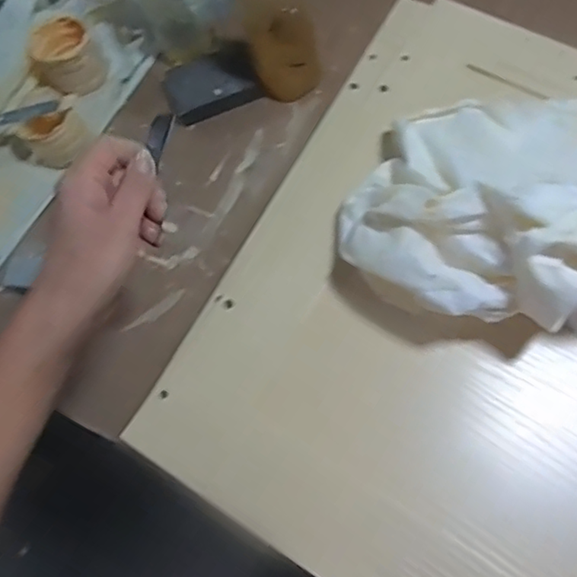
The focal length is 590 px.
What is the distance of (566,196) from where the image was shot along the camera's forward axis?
278 mm

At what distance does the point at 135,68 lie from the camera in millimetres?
741

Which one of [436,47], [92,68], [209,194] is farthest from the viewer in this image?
[92,68]

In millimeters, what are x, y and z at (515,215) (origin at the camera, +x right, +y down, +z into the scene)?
(115, -38, 283)

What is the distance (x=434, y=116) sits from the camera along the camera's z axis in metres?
0.369

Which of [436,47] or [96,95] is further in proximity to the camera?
[96,95]

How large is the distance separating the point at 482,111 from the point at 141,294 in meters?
0.392

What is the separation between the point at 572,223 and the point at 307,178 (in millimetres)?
193

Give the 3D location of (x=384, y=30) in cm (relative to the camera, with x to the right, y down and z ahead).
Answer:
(7.7, -20.7, 44.6)

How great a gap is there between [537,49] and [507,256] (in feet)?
0.677

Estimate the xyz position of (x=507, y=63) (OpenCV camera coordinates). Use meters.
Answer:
(0.163, -0.168, 0.408)

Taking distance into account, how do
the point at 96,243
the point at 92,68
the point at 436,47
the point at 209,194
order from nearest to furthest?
the point at 96,243 → the point at 436,47 → the point at 209,194 → the point at 92,68

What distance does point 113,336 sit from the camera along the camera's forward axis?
2.001ft

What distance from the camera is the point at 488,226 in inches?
11.83

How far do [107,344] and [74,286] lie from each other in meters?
0.250

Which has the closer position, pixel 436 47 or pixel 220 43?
pixel 436 47

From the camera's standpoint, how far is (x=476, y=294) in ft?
0.978

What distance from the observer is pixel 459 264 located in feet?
1.020

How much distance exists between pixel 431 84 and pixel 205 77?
36.0 cm

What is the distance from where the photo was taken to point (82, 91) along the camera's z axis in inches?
29.25

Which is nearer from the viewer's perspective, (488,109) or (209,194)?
(488,109)

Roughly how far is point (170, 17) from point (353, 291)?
0.473 m

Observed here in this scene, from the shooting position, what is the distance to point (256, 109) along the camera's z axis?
68.5 cm
